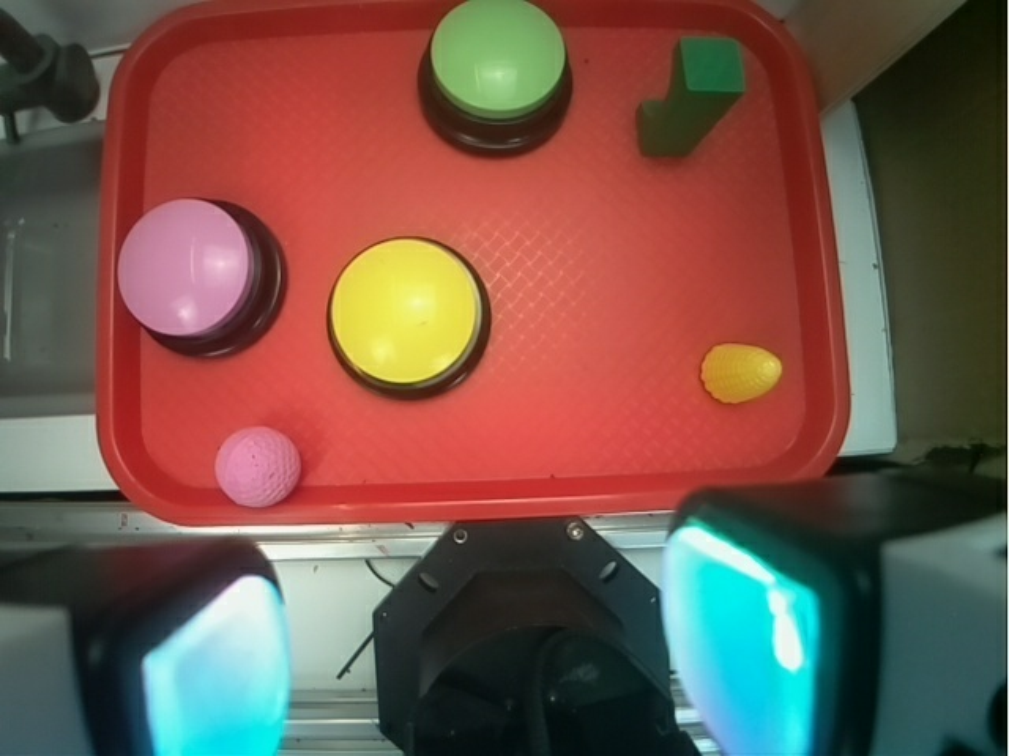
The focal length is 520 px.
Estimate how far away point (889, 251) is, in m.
0.297
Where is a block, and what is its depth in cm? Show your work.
Pixel: (691, 100)
Opposite edges: (656, 157), (728, 38)
Span in pixels = √((728 − 656)² + (157 − 38)²) = 139 px
True span ≈ 6.9 cm
Depth = focal length × true span ÷ span in pixels = 520 × 6.9 ÷ 139 = 25.8 cm
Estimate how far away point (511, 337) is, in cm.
29.1
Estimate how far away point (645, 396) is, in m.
0.291
